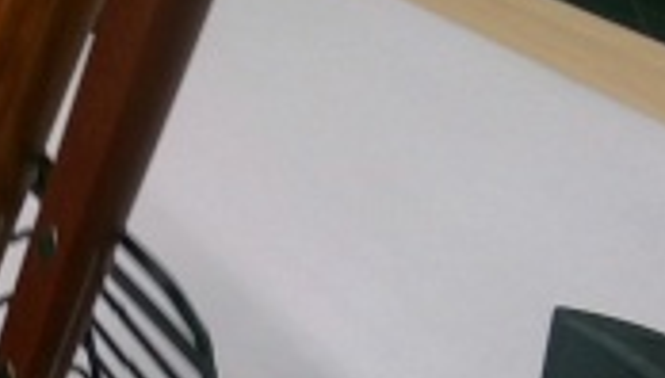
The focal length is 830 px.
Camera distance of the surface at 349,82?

44.3 centimetres

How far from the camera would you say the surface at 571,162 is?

39.6 centimetres

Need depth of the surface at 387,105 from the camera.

42.8 centimetres

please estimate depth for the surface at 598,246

35.5 centimetres

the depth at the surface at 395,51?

46.4 centimetres

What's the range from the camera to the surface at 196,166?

38.8 centimetres

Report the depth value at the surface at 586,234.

36.0 centimetres

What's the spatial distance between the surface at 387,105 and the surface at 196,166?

10.1 centimetres

